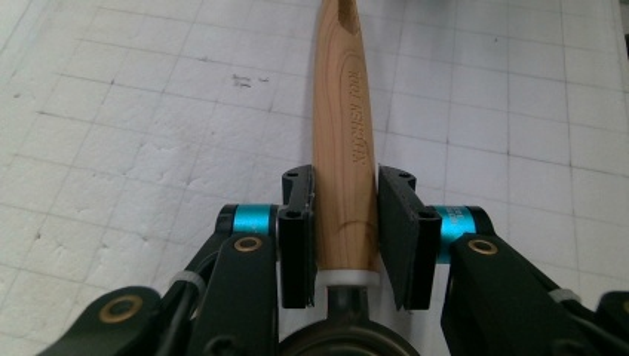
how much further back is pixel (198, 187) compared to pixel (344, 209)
1.3 inches
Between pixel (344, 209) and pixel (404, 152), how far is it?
1.9 inches
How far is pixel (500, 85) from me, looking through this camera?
5.4 inches
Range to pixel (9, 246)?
4.5 inches
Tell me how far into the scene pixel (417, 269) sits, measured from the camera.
2.8 inches
